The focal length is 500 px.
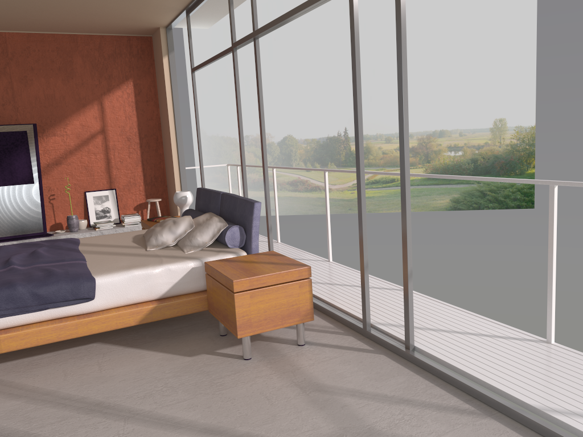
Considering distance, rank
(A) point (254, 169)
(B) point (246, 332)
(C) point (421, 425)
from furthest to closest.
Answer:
(A) point (254, 169)
(B) point (246, 332)
(C) point (421, 425)

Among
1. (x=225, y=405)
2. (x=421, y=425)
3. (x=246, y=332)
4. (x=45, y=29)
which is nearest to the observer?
(x=421, y=425)

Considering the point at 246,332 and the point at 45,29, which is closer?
the point at 246,332

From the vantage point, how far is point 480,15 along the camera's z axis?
21655 millimetres

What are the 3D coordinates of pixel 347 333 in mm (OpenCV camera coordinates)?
(405, 837, 3685)

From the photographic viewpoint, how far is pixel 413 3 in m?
22.2

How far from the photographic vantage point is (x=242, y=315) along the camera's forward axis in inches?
128

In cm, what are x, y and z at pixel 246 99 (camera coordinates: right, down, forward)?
(-218, -581, 2460)

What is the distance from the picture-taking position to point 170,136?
766 cm

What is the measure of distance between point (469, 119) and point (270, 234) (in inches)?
777

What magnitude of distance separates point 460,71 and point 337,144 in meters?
6.27

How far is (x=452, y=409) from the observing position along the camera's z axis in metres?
2.60

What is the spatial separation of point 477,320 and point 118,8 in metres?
5.54

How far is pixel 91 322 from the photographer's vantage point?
11.4ft

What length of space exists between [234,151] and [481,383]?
23.2 m

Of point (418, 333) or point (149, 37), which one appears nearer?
point (418, 333)

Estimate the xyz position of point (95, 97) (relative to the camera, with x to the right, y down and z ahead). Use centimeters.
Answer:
(-297, -184, 766)

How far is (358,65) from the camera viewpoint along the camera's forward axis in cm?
328

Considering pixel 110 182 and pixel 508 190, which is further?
pixel 508 190

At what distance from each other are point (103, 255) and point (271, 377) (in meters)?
1.94

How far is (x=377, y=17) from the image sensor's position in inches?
890

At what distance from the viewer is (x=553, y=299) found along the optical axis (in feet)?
10.1

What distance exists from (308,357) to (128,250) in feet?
6.26
